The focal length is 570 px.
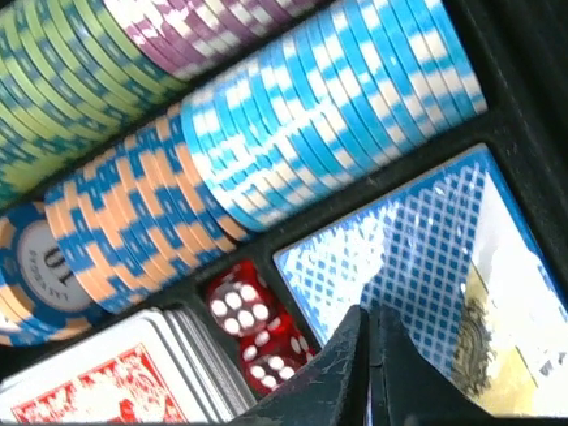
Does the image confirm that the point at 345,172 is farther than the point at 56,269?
No

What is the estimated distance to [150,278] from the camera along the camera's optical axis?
6.21 inches

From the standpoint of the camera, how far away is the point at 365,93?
0.407 feet

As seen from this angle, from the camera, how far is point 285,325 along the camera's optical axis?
16.0 centimetres

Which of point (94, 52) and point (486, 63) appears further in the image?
point (94, 52)

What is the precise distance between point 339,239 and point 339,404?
0.238ft

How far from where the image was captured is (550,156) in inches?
4.61

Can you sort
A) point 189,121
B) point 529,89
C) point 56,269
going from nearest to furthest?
point 529,89 < point 189,121 < point 56,269

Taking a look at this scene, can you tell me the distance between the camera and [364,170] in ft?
0.452

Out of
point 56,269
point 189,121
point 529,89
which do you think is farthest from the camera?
point 56,269

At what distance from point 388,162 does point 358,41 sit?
31mm

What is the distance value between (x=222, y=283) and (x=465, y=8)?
0.097 m

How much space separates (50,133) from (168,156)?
0.036m

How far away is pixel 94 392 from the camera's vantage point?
17.8 cm

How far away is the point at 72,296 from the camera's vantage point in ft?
0.578

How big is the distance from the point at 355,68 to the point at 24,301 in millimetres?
106

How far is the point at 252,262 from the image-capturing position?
6.37 inches

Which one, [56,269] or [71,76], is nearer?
[71,76]

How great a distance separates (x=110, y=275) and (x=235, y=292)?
0.032 metres

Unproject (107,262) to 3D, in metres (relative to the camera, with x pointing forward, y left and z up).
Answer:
(0.155, 0.044, -0.013)

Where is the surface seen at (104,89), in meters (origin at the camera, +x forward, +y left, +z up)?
(0.151, 0.043, 0.030)

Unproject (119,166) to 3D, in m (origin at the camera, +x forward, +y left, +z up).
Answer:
(0.151, 0.040, 0.012)

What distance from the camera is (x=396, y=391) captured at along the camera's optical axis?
85 millimetres
